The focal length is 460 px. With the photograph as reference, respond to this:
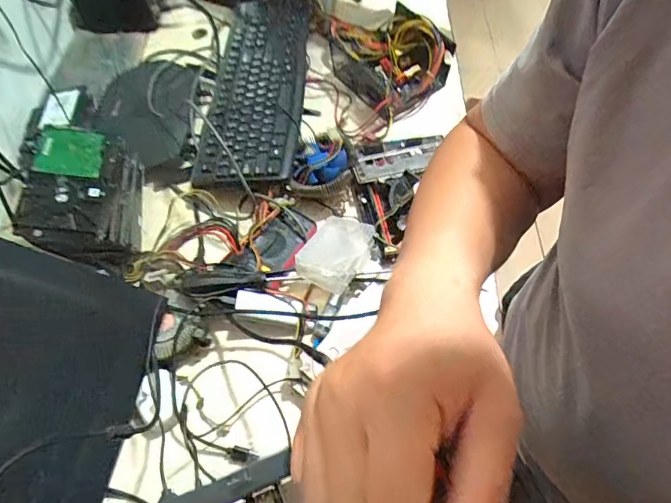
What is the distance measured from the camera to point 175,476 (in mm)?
528

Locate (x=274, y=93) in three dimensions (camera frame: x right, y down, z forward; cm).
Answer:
(-9.6, -24.7, 71.6)

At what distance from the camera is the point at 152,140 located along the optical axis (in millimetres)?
737

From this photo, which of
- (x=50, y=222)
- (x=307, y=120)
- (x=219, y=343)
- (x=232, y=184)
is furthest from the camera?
(x=307, y=120)

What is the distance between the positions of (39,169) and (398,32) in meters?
0.553

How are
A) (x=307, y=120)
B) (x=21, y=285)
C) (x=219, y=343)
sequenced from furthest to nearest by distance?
(x=307, y=120) > (x=219, y=343) > (x=21, y=285)

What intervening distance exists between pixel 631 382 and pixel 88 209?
21.30 inches

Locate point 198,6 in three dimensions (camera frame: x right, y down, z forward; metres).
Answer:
(-0.199, -0.354, 0.664)

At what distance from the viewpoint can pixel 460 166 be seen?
13.89 inches

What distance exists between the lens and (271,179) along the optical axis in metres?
0.662

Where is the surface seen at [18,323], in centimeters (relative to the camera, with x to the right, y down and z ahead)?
(-30.0, 6.8, 43.6)

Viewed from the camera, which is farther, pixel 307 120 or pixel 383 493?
pixel 307 120

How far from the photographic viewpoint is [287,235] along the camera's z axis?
65.5 cm

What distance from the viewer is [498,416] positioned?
0.575 ft

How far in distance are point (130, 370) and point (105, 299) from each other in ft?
0.288

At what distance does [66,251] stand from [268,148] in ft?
0.986

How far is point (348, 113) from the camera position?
767 millimetres

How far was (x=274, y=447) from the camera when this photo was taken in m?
0.545

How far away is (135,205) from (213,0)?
0.326m

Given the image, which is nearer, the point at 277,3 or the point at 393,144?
the point at 393,144

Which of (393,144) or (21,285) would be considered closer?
(21,285)

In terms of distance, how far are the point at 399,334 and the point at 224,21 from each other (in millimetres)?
719

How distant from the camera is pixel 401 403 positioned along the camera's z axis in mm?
167
